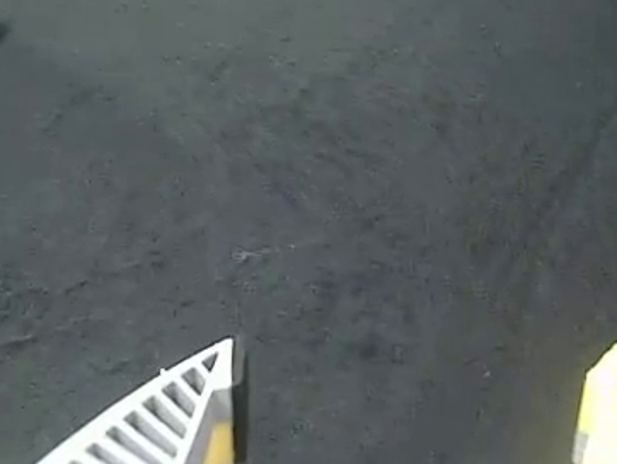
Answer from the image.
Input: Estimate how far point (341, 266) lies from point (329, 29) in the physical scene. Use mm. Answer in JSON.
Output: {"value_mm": 120}
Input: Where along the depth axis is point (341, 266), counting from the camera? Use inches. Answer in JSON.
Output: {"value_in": 10.9}
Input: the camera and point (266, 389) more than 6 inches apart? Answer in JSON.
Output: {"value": true}
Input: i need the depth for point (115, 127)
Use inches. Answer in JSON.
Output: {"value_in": 11.9}
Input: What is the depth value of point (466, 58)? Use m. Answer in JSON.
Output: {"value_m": 0.337}
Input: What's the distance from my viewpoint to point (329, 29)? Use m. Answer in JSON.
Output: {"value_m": 0.340}
